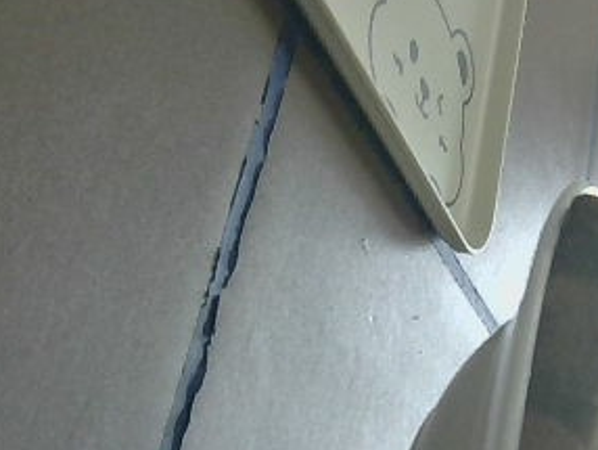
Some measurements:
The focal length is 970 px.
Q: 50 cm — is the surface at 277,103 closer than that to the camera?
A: yes
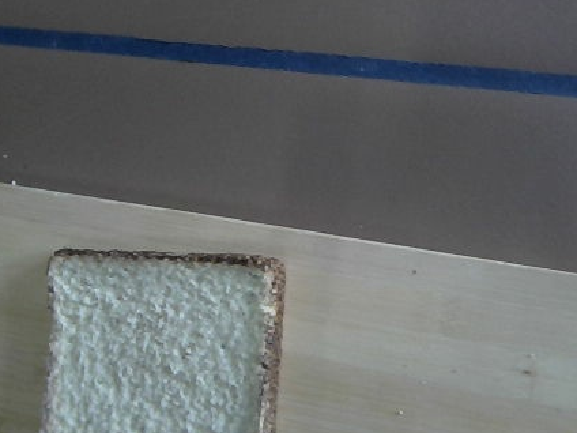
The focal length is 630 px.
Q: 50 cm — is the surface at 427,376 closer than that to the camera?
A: yes
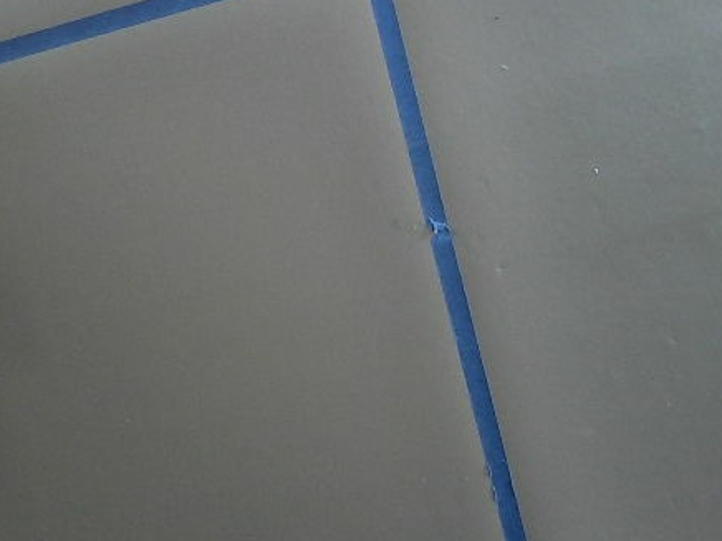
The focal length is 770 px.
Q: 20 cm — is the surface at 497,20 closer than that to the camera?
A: no
